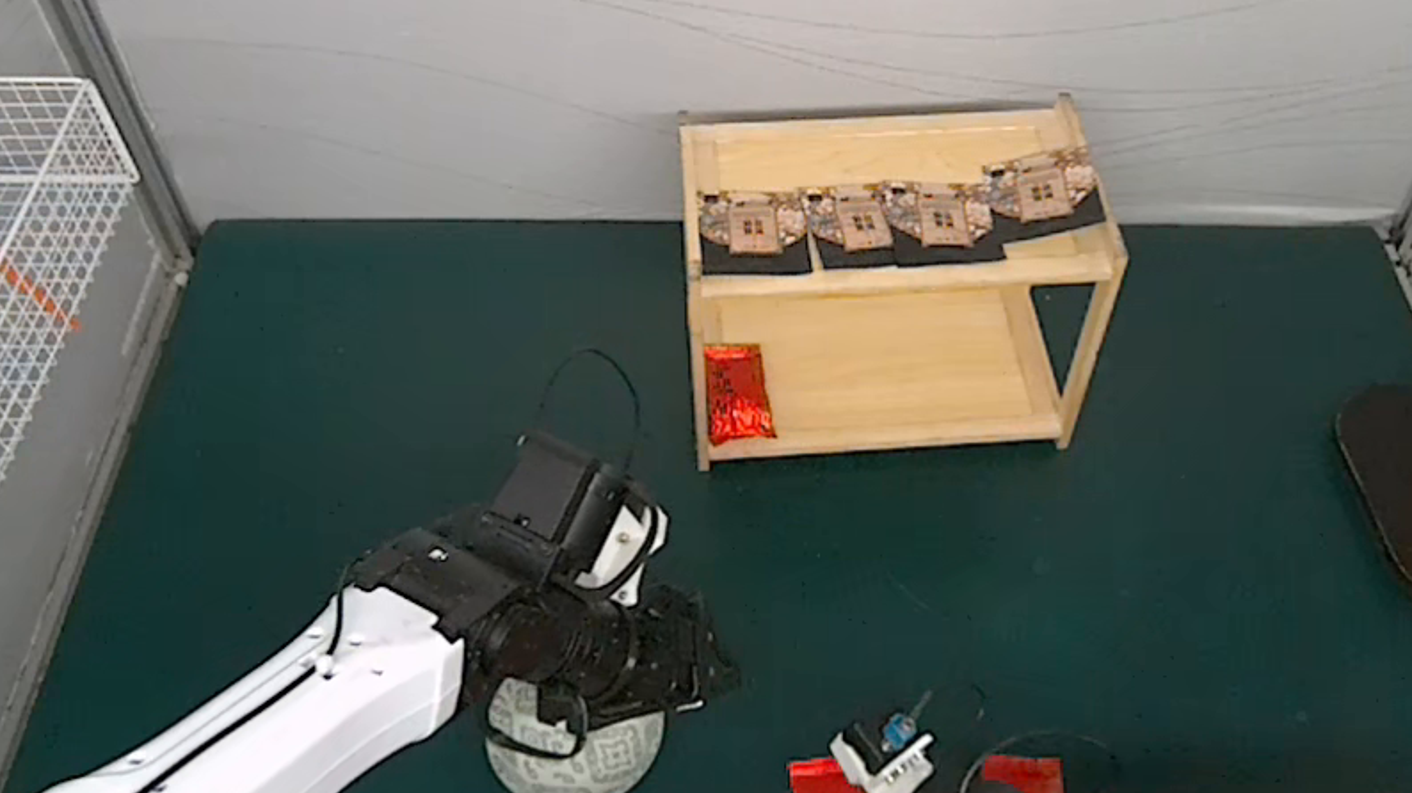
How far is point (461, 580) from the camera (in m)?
0.614
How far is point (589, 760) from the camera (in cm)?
89.8
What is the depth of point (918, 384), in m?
1.096
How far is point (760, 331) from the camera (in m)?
1.140
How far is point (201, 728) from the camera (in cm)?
49.9
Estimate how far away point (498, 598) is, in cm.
60.4
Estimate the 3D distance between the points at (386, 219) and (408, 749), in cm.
75.4
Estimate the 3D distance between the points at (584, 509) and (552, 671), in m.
0.091
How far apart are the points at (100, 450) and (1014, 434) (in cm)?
78.9
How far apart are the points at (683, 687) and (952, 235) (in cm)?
38.8
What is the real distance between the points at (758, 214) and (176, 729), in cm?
56.4
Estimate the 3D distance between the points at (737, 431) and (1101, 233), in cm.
32.0
